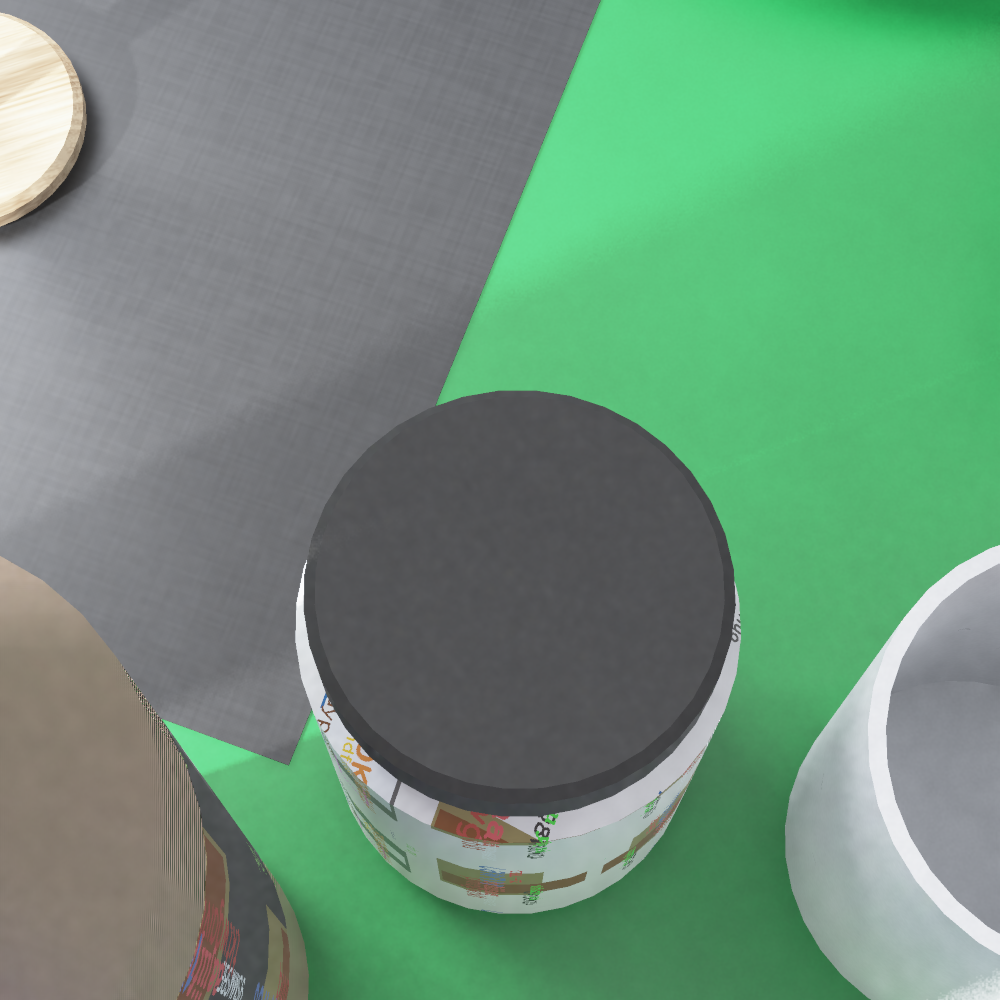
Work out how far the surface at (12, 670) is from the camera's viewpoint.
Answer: 20.5 cm.
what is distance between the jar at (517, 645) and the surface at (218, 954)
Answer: 6.8 cm.
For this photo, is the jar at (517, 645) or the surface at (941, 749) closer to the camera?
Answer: The jar at (517, 645).
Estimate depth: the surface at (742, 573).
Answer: 42.7 cm.
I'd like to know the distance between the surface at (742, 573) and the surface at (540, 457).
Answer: 12.4 cm.
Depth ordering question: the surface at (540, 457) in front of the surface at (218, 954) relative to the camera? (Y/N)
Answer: N.
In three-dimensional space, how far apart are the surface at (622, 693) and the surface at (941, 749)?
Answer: 13.4 cm.
